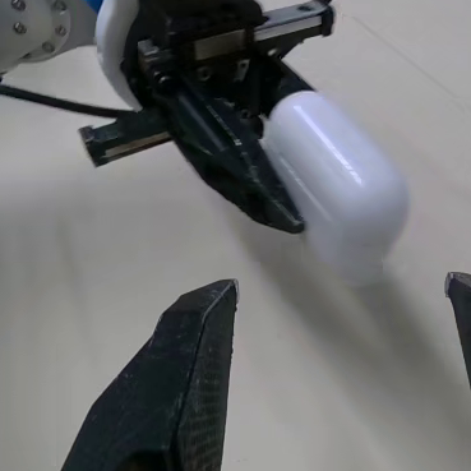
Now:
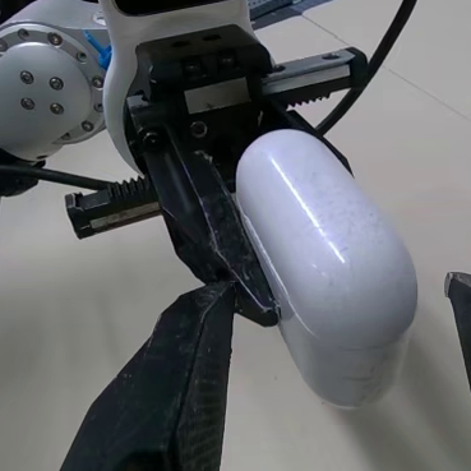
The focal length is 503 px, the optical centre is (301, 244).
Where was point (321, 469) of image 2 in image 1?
[267, 393]
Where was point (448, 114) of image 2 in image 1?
[416, 73]
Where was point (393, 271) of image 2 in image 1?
moved
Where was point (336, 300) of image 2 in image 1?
moved
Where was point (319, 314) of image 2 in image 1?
moved
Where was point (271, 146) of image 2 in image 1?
moved
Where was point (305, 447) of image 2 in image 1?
[254, 374]
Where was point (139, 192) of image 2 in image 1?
moved
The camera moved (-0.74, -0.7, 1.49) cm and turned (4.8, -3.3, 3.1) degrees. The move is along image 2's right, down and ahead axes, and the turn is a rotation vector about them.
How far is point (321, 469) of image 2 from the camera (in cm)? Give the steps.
Match in image 1: (267, 393)
Lens distortion: small
Without the rotation = (267, 393) rotated by (-4.8, 3.3, -3.1) degrees = (305, 441)
Shift in y = 441 - 469 = -28 px
Pixels from centre = 441 - 244 = 197 px
Depth = (focal length * move down - pixels from centre * move ahead) / shift = (503 * (-0.7) - 197 * 1.49) / (-28) = (-352.1 - 293.53) / (-28) = -645.63 / (-28) = 23.1 cm
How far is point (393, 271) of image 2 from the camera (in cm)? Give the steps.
Match in image 1: it moved, so can't triangulate
Estimated depth ~ 8.3 cm
